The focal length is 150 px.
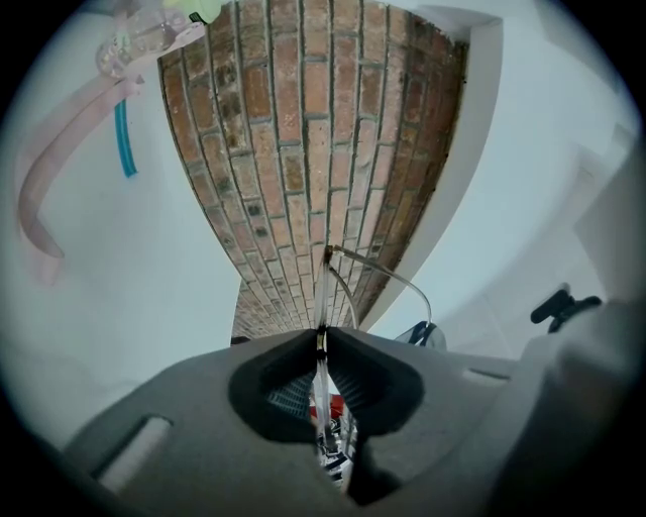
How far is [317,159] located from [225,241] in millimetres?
376

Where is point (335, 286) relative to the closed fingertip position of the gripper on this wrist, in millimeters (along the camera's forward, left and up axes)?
(668, -60, -100)

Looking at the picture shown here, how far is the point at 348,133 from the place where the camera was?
290mm

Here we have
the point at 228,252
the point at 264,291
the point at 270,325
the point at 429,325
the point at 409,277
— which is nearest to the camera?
the point at 429,325

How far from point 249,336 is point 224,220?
3.877 feet

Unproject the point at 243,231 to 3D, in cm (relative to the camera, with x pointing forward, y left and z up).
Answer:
(43.4, 24.1, 7.7)

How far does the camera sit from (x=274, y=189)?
0.359m

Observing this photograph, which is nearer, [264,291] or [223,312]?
[223,312]

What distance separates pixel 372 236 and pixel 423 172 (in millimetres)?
278

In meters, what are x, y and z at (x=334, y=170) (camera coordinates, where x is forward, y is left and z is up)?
(0.350, -0.030, 0.217)

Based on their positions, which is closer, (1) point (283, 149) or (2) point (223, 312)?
(1) point (283, 149)

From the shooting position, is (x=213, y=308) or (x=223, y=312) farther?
(x=223, y=312)

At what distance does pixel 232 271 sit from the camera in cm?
51.7

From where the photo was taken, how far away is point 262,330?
3.616ft

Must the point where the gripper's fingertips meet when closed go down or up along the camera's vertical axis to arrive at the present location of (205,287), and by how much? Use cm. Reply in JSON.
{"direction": "down", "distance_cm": 3.3}

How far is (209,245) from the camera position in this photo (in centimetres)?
39.1

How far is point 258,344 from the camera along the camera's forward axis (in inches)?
2.71

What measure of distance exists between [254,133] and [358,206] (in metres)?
0.333

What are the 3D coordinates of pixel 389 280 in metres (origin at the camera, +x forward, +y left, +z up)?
(0.804, -0.372, -0.131)

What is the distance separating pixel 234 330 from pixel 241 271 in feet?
2.612

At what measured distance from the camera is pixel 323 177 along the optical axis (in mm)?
360

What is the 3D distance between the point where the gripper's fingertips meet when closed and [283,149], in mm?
360

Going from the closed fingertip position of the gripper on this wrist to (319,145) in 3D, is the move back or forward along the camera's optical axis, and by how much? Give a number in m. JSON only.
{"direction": "forward", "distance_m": 0.192}

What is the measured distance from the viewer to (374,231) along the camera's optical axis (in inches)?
20.99

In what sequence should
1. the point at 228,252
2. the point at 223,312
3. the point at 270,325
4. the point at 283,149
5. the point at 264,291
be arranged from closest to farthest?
the point at 283,149
the point at 223,312
the point at 228,252
the point at 264,291
the point at 270,325

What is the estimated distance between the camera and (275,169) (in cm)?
32.4

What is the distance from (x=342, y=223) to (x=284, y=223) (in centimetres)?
18.4
